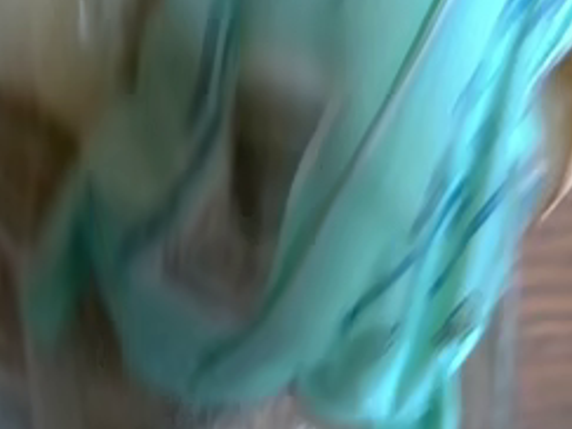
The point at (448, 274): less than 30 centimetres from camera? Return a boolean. true
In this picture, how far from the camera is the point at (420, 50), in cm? about 12.7 centimetres
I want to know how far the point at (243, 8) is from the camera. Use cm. about 12.7 centimetres
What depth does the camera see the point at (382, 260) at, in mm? about 130 millimetres
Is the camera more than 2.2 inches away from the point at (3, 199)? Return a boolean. true
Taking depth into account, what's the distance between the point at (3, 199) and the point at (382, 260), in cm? about 6.7 centimetres
